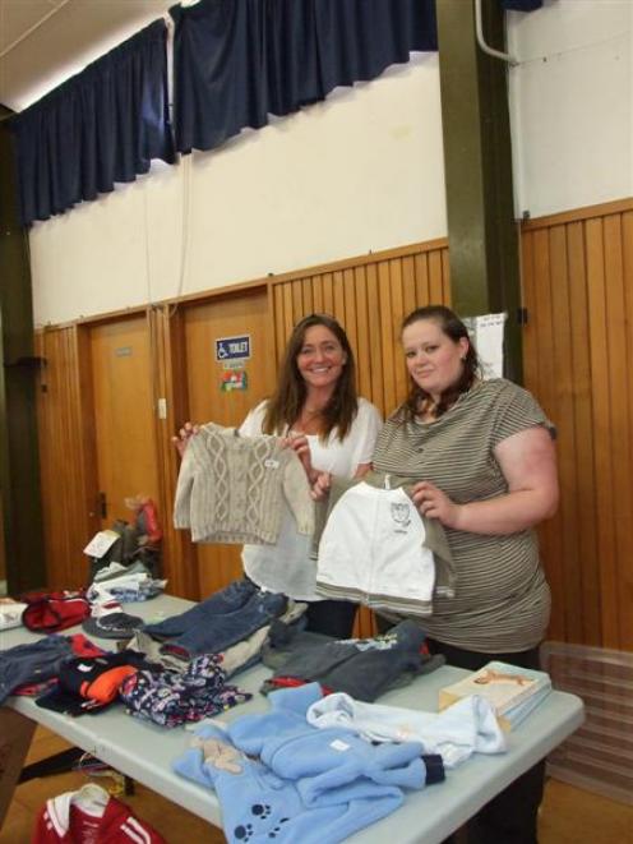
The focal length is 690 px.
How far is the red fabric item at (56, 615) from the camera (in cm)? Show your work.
Endpoints: (22, 616), (90, 610)
Actual span ~ 23.9 cm
Span in the image = sqrt((90 - 22)**2 + (616 - 610)**2) = 68 px
Depth = focal length * actual span / span in the image = 690 * 23.9 / 68 = 242.5 cm
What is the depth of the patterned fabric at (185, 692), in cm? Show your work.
Endpoints: (132, 715), (246, 692)
Actual span ~ 26.9 cm
Span in the image = sqrt((246 - 132)**2 + (715 - 692)**2) = 116 px
Depth = focal length * actual span / span in the image = 690 * 26.9 / 116 = 160.0 cm
